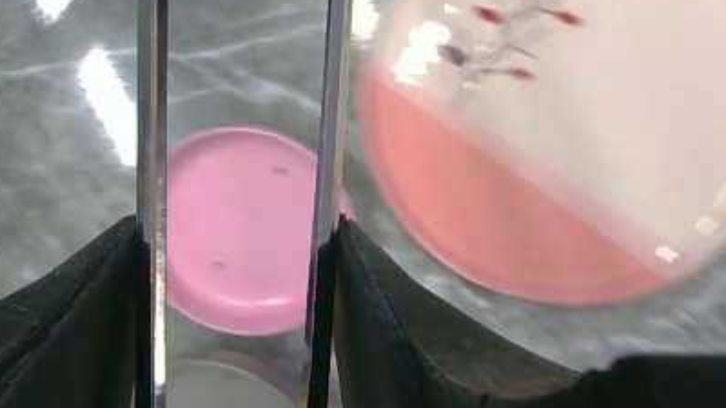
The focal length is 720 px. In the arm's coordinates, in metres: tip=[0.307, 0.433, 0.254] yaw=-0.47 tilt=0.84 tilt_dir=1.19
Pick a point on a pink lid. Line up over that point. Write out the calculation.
Pink lid: at (238, 180)
Going straight down, the gripper lands at: (298, 166)
Offset right in the image ≈ -0.033 m
Offset up in the image ≈ -0.009 m
Image right, in the arm's axes = (cos(yaw), sin(yaw)) = (cos(-0.47), sin(-0.47)) = (0.892, -0.453)
Image up, in the arm's axes = (-sin(yaw), cos(yaw)) = (0.453, 0.892)
Move = offset right × image right + offset up × image up = -0.033 × (0.892, -0.453) + (-0.009) × (0.453, 0.892) = (-0.034, 0.007) m
Goal = tip + move = (0.307, 0.433) + (-0.034, 0.007) = (0.273, 0.440) m
Length of the move = √((-0.034)² + 0.007²) = 0.035 m
Lined up before moving (within 0.02 m)? 0.035 ≥ 0.02, so no
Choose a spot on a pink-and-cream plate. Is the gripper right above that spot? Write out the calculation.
Pink-and-cream plate: at (578, 84)
Going straight down, the gripper lands at: (298, 166)
Offset right in the image ≈ 0.141 m
Offset up in the image ≈ 0.042 m
Image right, in the arm's axes = (cos(yaw), sin(yaw)) = (cos(-0.47), sin(-0.47)) = (0.892, -0.453)
Image up, in the arm's axes = (-sin(yaw), cos(yaw)) = (0.453, 0.892)
Move = offset right × image right + offset up × image up = 0.141 × (0.892, -0.453) + 0.042 × (0.453, 0.892) = (0.145, -0.026) m
Goal = tip + move = (0.307, 0.433) + (0.145, -0.026) = (0.452, 0.407) m
Length of the move = √(0.145² + (-0.026)²) = 0.147 m
Lined up (within 0.02 m)? 0.147 ≥ 0.02, so no
